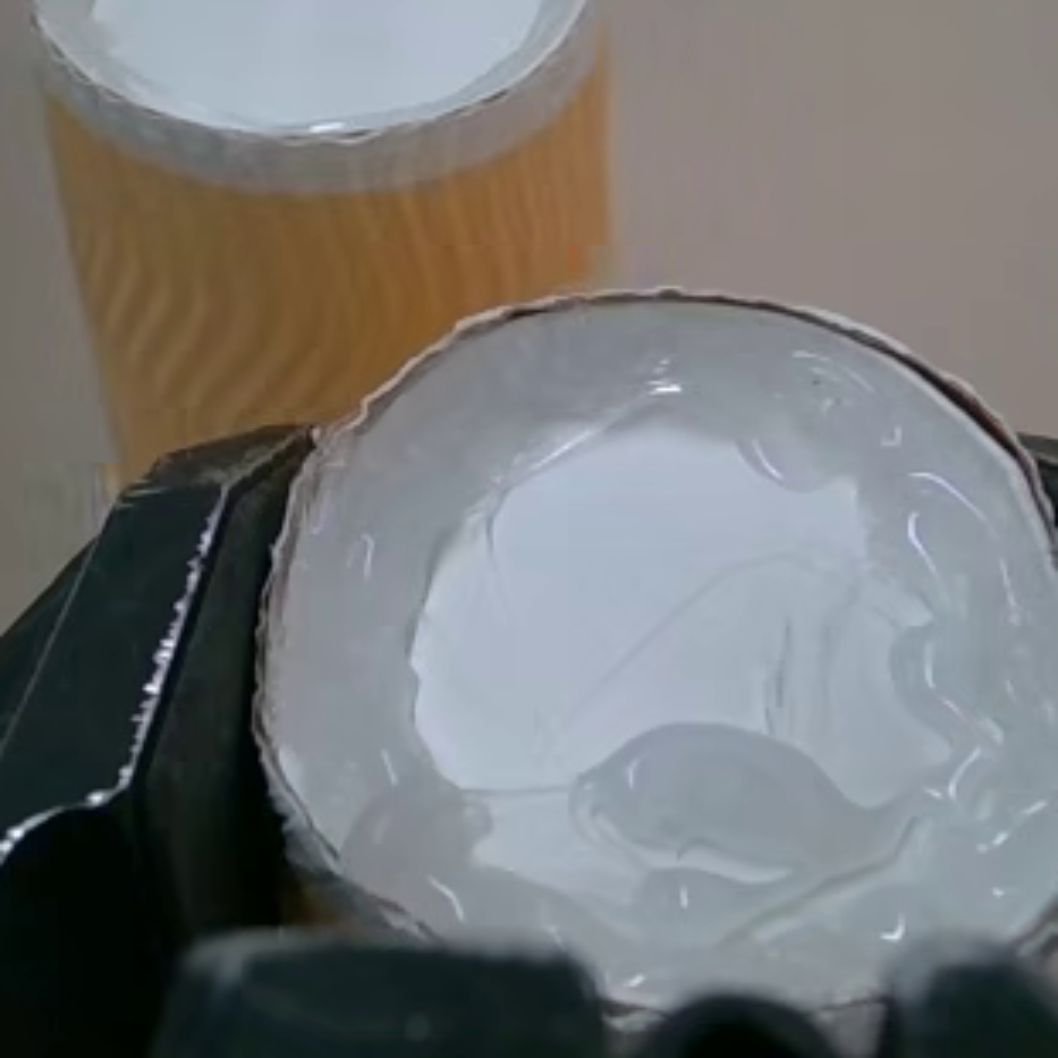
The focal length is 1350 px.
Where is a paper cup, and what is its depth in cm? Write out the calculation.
Position in the image: (314, 8)
Edge pixels: (56, 168), (599, 43)
Size in the image = sqrt((599 - 56)^2 + (168 - 43)^2) = 557 px
Actual size ≈ 5.1 cm
Distance from the camera = focal length * actual size / size in the image = 1350 * 5.1 / 557 = 12.4 cm
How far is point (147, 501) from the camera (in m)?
0.08
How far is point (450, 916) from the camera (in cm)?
6.3
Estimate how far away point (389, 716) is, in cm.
6.9
